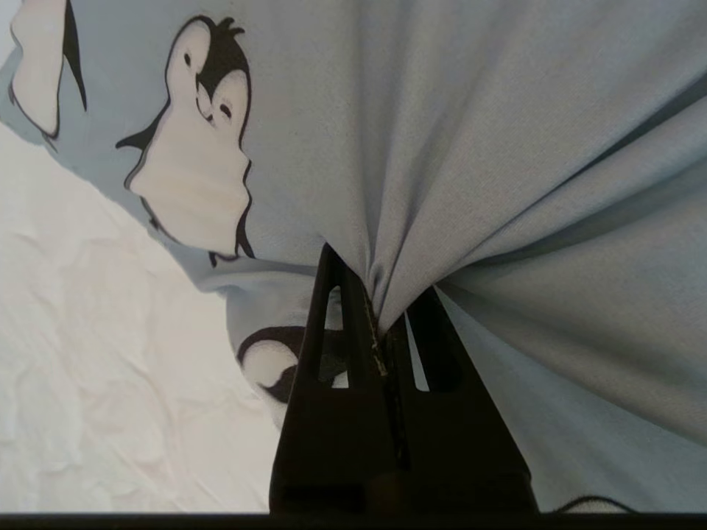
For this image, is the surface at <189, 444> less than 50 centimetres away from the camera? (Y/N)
N.

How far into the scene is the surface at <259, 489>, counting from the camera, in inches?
Roughly 24.1 inches.

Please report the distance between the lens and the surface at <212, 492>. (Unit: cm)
Roughly 65.7 centimetres.

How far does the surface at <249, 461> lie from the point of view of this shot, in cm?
Roughly 61.0 centimetres.

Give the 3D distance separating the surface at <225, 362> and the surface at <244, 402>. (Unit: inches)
Roughly 2.2 inches.

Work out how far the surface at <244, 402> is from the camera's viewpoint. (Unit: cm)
Roughly 58.7 centimetres.

